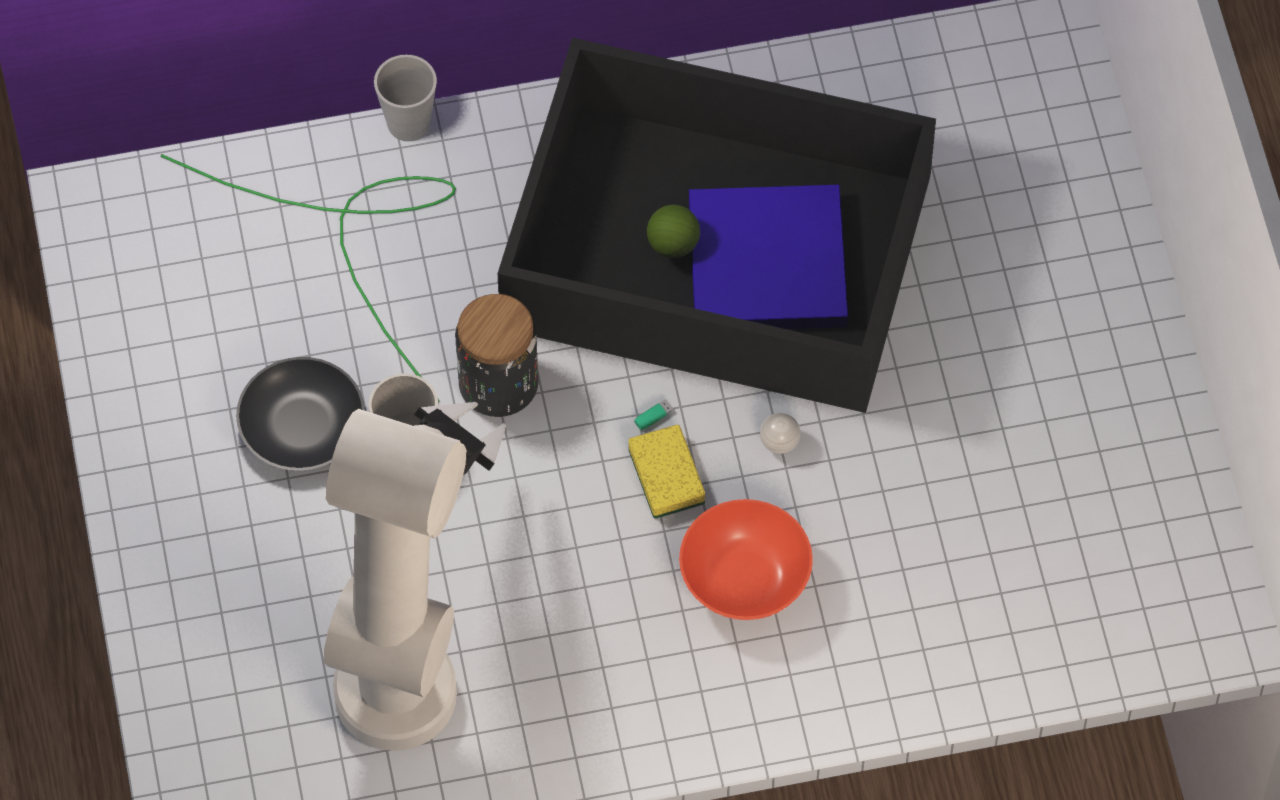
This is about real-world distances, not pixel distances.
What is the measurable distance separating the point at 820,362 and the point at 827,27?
0.743m

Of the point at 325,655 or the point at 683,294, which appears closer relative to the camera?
the point at 325,655

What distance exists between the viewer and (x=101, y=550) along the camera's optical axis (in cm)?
499.9

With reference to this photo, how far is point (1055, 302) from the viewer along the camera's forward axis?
5135mm

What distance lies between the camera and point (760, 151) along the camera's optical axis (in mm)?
5220

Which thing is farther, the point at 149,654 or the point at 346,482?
the point at 149,654

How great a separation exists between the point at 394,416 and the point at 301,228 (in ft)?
0.834

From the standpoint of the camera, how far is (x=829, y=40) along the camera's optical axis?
17.357 ft

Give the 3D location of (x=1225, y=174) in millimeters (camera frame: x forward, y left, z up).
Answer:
(4814, -586, 226)

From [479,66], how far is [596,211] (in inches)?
16.89

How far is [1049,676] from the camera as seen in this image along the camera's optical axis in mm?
4929

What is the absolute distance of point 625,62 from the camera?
5.144 m

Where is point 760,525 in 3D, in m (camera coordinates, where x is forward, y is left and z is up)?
(4.989, -0.125, -0.130)

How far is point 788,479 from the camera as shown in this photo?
5.036 meters

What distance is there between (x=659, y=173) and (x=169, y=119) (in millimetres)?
643

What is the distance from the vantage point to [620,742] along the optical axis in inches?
192.73

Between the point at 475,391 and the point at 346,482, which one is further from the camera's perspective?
the point at 475,391
